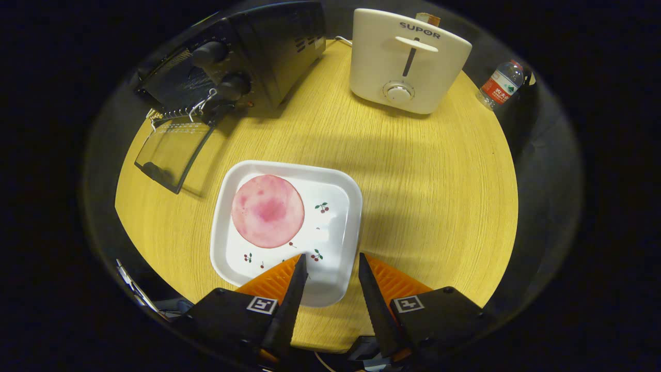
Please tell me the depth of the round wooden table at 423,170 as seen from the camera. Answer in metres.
Roughly 0.166 metres
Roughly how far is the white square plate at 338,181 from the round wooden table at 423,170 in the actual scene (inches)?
Roughly 3.8 inches
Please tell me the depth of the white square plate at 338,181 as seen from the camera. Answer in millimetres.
Roughly 165 millimetres
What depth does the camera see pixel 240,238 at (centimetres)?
Roughly 15.4 centimetres
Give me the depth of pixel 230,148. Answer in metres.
Roughly 0.190 metres
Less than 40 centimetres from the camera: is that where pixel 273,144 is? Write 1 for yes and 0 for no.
1
